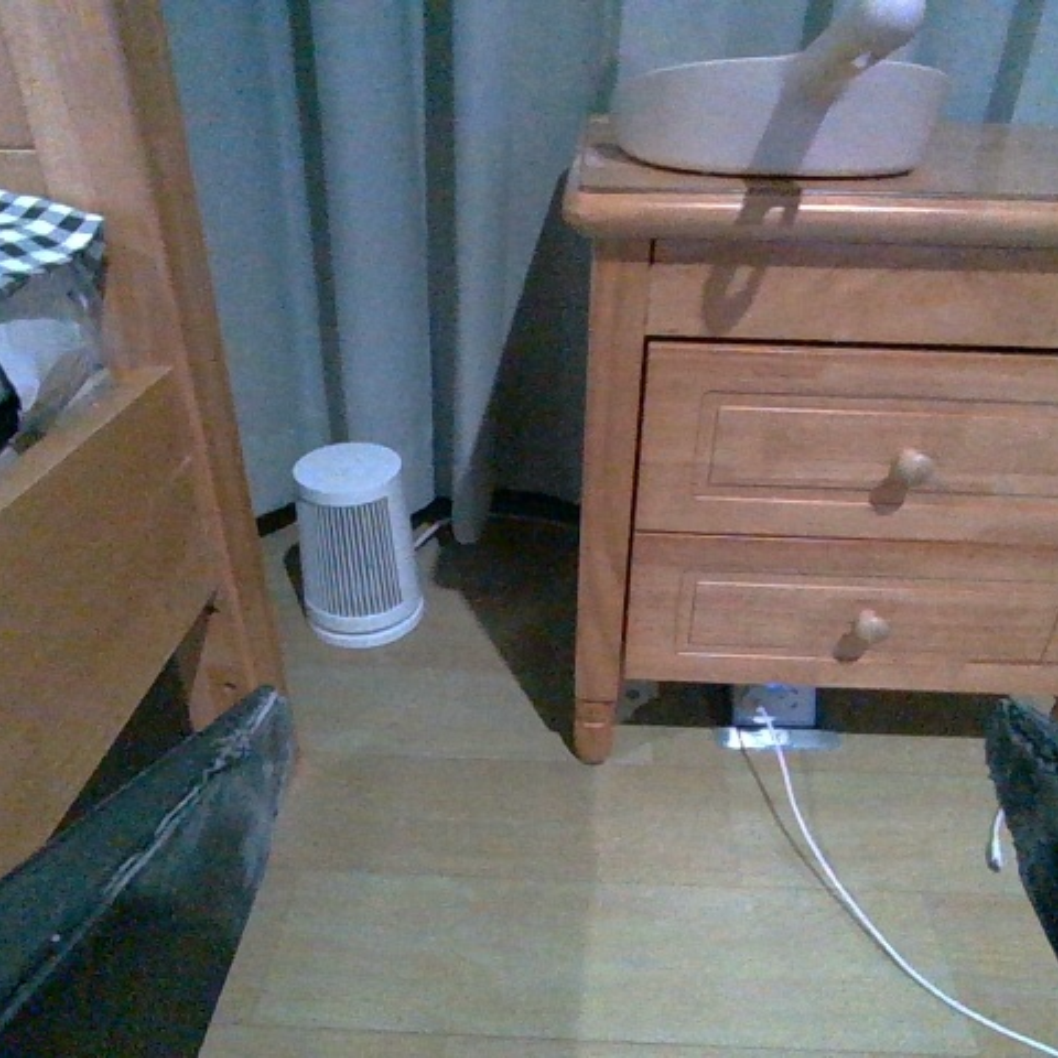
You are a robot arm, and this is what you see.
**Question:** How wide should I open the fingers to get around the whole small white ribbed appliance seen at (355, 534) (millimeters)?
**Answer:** around 115 millimeters

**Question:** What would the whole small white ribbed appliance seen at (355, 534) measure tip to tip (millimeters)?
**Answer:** around 216 millimeters

